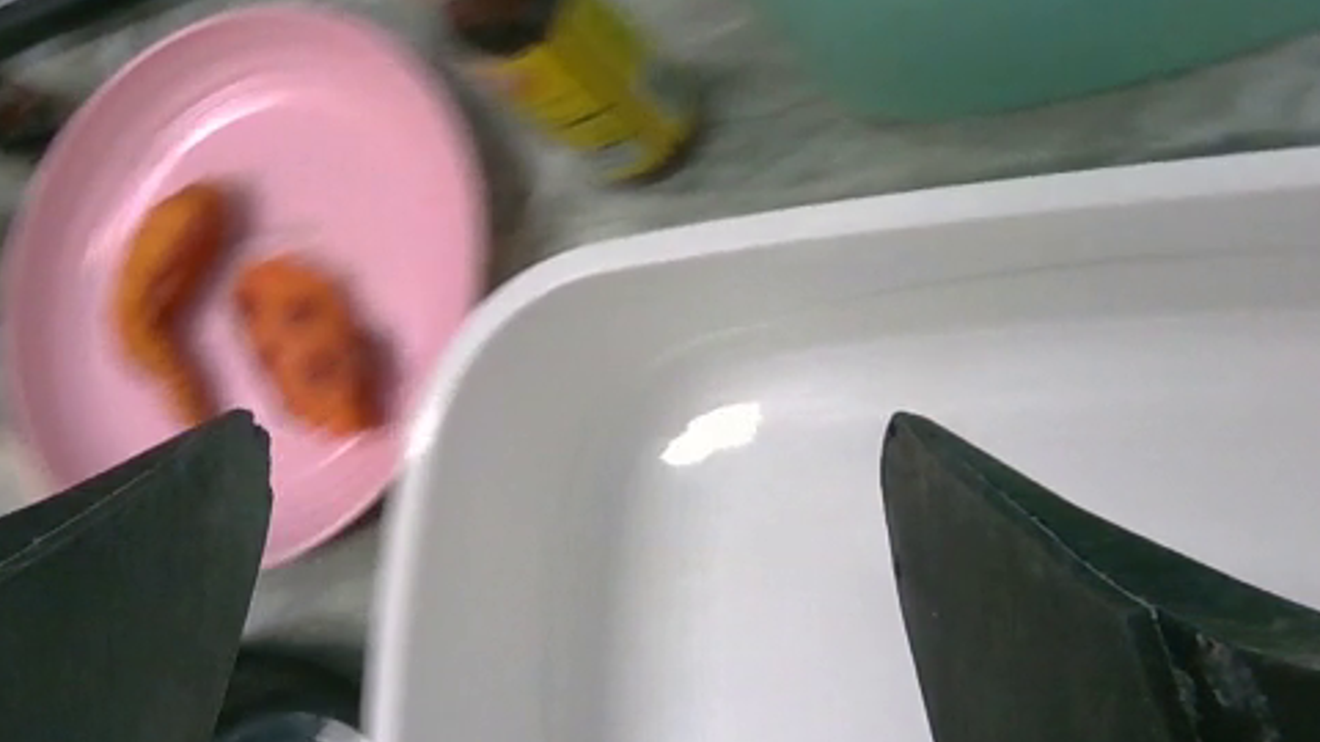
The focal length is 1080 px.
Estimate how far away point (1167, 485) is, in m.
0.280
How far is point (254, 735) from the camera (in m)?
0.350
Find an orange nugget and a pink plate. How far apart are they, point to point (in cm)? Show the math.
Orange nugget: pixel (180, 237), depth: about 38.0 cm
Pink plate: pixel (295, 105), depth: about 39.8 cm
Gap in the image plane: about 6.1 cm
Depth gap = 39.8 - 38.0 = 1.8 cm
Straight-line distance = sqrt(gap in the image plane^2 + depth gap^2) = sqrt(6.1^2 + 1.8^2) = 6.4 cm
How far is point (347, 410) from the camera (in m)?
0.350
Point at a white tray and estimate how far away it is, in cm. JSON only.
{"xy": [650, 724], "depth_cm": 31.3}
